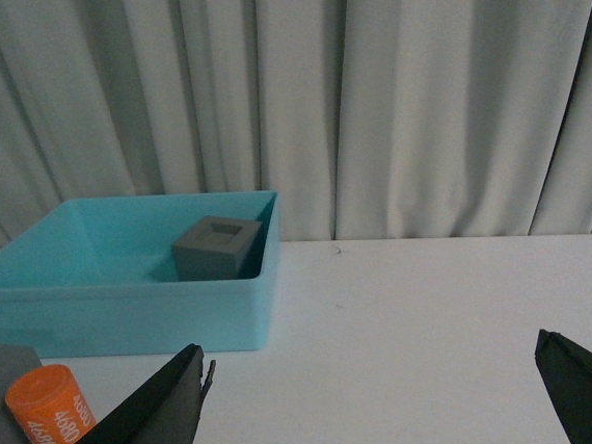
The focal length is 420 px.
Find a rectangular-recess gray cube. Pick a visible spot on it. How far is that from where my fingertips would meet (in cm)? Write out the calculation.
Where the fingertips would meet: at (352, 347), depth: about 10.0 cm
Rectangular-recess gray cube: at (212, 252), depth: about 49.9 cm
Ahead = object depth - fingertip depth = 49.9 - 10.0 = 39.9 cm
Right of the fingertips: about -13.8 cm
Down from the fingertips: about -2.5 cm
Distance = sqrt(ahead^2 + right^2 + down^2) = sqrt(39.9^2 + (-13.8)^2 + (-2.5)^2) = 42.3 cm
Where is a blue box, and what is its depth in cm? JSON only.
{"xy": [87, 259], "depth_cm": 63.6}
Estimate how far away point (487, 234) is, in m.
0.703
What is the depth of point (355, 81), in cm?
54.1
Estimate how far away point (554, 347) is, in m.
0.094
